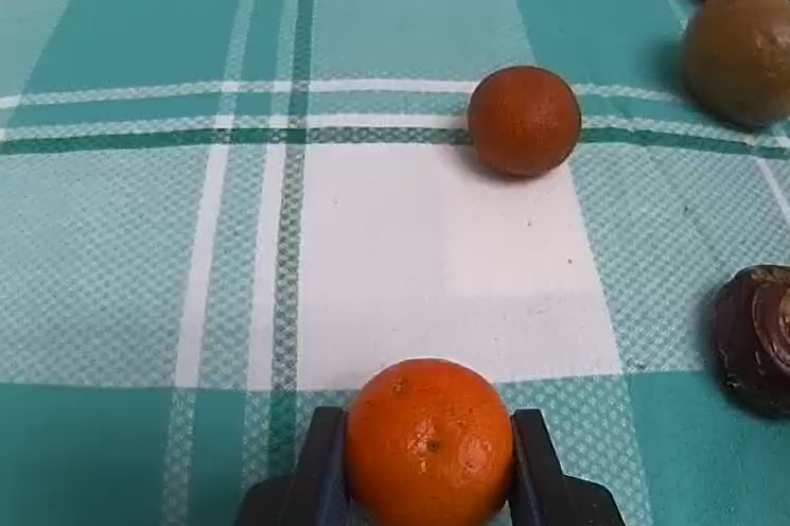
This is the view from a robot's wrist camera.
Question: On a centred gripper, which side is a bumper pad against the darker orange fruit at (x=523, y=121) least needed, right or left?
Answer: Left.

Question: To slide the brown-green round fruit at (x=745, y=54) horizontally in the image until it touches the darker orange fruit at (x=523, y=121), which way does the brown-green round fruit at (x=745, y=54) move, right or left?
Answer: Left.

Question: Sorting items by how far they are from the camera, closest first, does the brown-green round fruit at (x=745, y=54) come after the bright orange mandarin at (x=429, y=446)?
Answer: Yes.

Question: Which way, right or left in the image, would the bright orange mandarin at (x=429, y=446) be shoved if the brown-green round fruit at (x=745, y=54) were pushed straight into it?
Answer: Left.

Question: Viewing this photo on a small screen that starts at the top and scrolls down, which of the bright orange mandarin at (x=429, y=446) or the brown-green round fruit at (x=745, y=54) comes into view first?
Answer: The brown-green round fruit.

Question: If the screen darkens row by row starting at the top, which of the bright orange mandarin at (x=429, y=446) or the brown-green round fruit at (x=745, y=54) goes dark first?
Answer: The brown-green round fruit.

